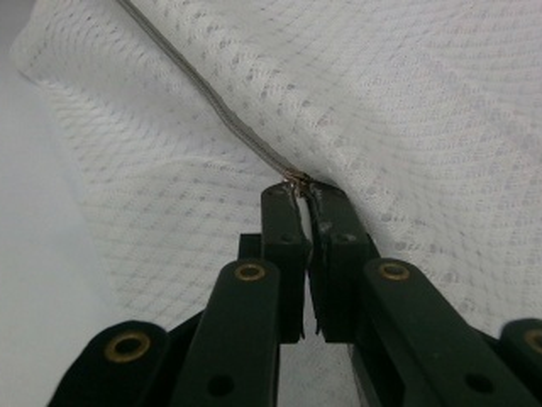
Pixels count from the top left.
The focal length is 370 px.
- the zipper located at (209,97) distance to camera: 122 millimeters.
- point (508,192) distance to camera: 115 millimeters.
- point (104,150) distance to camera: 163 millimeters.
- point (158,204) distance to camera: 132 millimeters.
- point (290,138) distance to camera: 102 millimeters.
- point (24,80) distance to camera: 196 millimeters.
